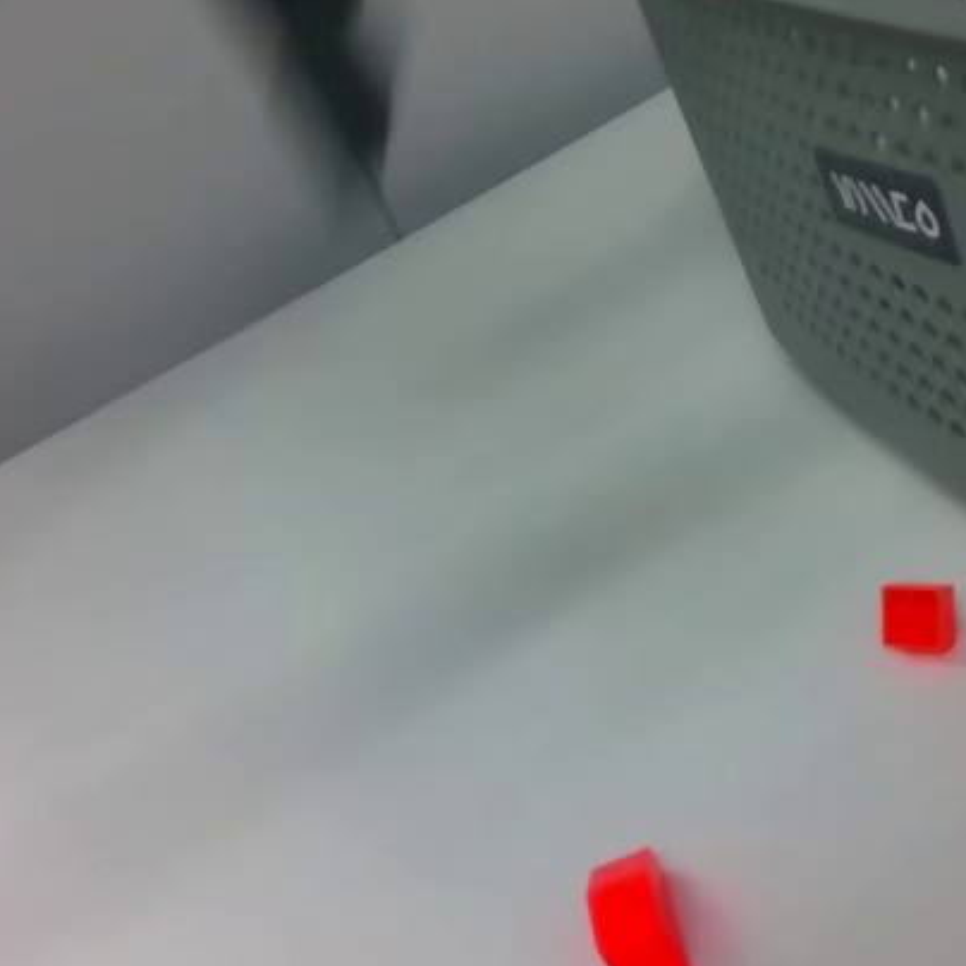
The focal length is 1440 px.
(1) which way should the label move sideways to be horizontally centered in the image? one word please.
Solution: Left.
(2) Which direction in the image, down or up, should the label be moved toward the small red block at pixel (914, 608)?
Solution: Down.
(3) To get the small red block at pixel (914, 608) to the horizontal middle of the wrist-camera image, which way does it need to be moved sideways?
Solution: Left.
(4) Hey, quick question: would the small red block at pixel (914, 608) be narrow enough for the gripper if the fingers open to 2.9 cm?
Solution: Yes.
